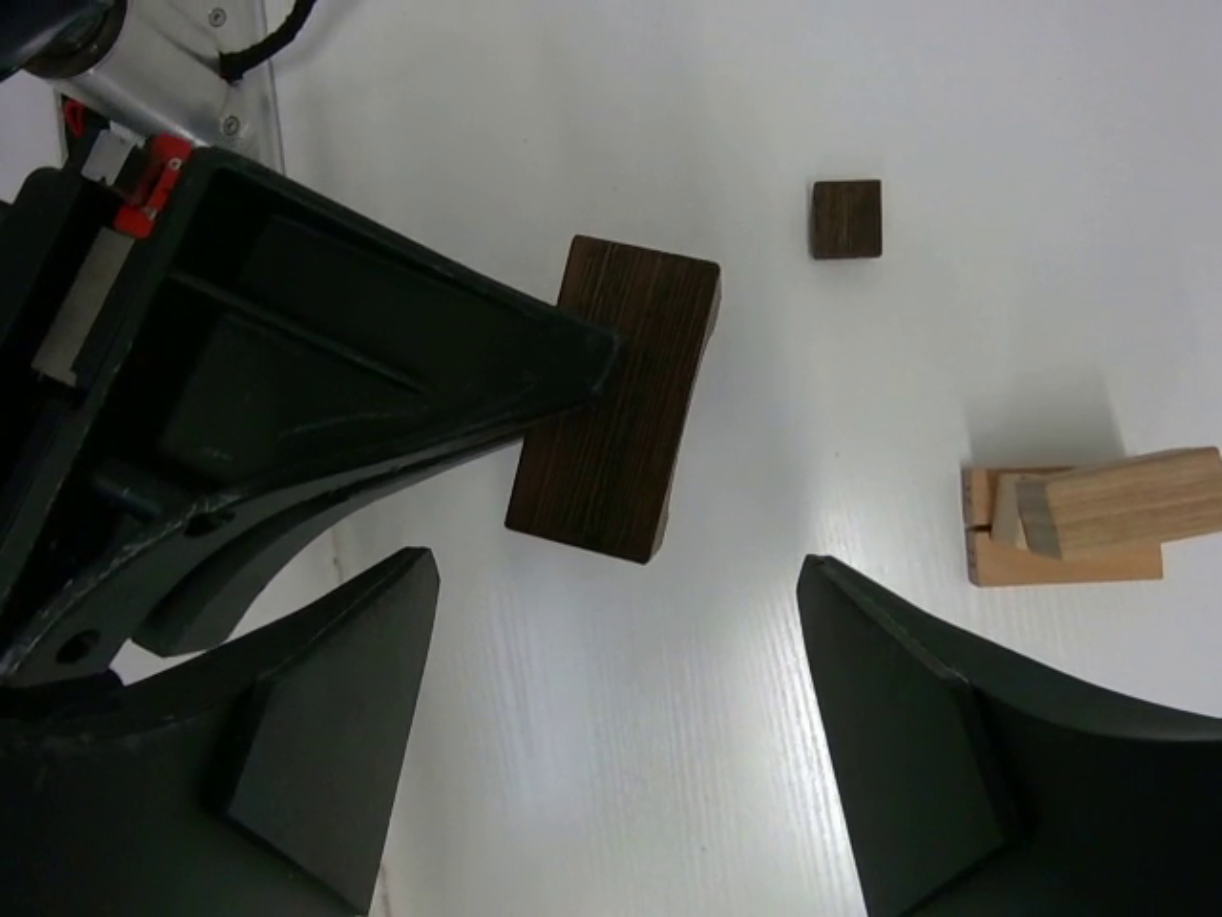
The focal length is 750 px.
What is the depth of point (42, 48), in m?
0.295
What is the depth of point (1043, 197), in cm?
33.6
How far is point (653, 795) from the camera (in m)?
0.358
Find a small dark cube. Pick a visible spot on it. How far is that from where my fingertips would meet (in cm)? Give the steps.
Where the fingertips would meet: at (610, 577), depth ~ 14.9 cm
Small dark cube: at (844, 218), depth ~ 33.4 cm
Ahead = object depth - fingertip depth = 33.4 - 14.9 = 18.5 cm
Right of the fingertips ~ 10.1 cm
Down from the fingertips ~ -13.3 cm
Total distance = sqrt(ahead**2 + right**2 + down**2) = sqrt(18.5**2 + 10.1**2 + (-13.3)**2) = 24.9 cm
